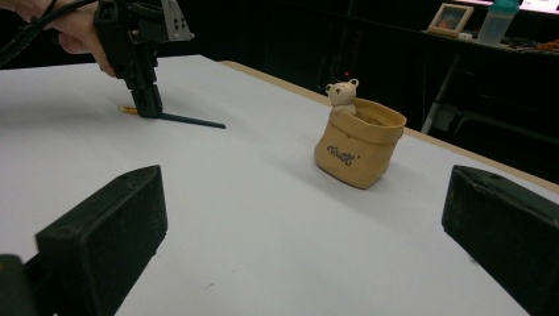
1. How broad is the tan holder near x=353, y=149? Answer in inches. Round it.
3 in
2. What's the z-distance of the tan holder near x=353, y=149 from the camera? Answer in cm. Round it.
Somewhere near 29 cm.
